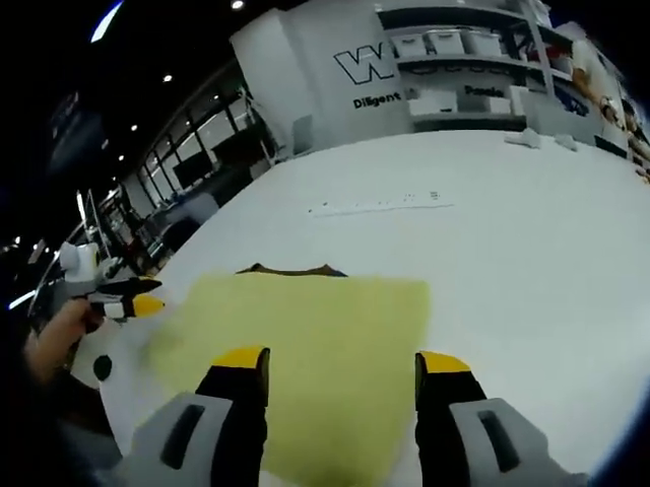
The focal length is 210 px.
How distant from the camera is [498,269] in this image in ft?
0.57

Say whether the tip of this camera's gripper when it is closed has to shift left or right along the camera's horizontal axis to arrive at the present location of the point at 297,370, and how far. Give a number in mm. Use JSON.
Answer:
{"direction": "left", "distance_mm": 46}

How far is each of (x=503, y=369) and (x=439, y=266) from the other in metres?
0.13

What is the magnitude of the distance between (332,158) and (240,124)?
10.644ft

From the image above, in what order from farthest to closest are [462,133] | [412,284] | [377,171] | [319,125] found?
[319,125] → [462,133] → [377,171] → [412,284]

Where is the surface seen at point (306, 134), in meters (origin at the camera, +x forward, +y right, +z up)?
(1.829, -0.298, 1.161)

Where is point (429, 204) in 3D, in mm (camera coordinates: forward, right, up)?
(302, 141, 77)

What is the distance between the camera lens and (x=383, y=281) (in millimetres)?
216

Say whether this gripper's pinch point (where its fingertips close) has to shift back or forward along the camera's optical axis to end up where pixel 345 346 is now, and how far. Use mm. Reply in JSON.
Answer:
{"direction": "forward", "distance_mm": 41}

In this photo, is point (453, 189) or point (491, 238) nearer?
point (491, 238)

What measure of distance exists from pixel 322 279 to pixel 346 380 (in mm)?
121

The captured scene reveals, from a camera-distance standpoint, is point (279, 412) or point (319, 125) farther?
point (319, 125)

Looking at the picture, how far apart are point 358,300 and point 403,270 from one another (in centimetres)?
6.0

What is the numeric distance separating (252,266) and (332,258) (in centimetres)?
12.7

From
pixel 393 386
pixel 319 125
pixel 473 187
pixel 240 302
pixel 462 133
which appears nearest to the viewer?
pixel 393 386

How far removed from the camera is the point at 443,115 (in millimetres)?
1368

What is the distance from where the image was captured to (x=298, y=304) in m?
0.22

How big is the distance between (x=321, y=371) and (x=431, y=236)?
0.20 metres

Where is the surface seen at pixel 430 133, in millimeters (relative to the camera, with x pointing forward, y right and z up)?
(687, 364, 474)

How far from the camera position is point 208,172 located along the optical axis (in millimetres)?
2365

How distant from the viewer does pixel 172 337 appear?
9.51 inches

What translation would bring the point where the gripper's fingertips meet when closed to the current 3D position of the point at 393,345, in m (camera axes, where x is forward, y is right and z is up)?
(0.031, 0.034, -0.018)

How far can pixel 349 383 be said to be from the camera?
0.14m

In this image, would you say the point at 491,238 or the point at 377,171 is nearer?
the point at 491,238

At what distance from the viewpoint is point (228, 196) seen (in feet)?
6.40

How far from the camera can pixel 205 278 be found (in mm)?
334

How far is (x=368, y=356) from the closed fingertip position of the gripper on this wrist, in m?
0.04
